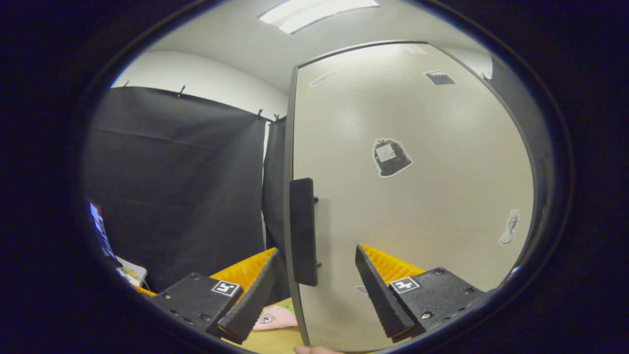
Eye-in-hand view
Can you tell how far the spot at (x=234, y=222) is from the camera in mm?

The depth is 1000 millimetres.

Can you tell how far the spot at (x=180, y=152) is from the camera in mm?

The depth is 777 millimetres.

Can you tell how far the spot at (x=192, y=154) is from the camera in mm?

The depth is 827 millimetres.

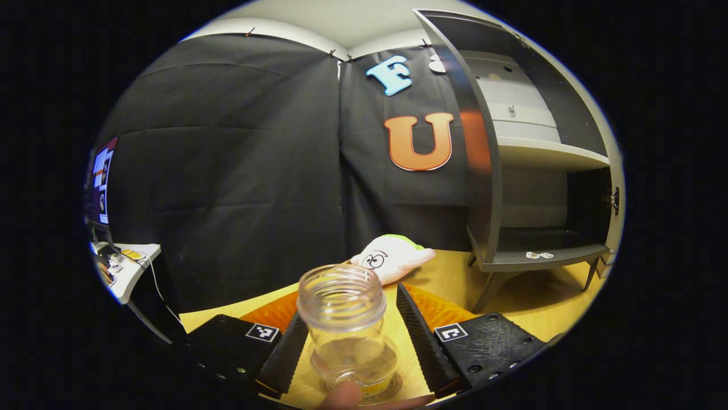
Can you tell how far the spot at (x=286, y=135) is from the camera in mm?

The depth is 674 millimetres.

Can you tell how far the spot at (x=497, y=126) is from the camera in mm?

The depth is 359 millimetres.

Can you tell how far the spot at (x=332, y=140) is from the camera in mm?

The depth is 825 millimetres.

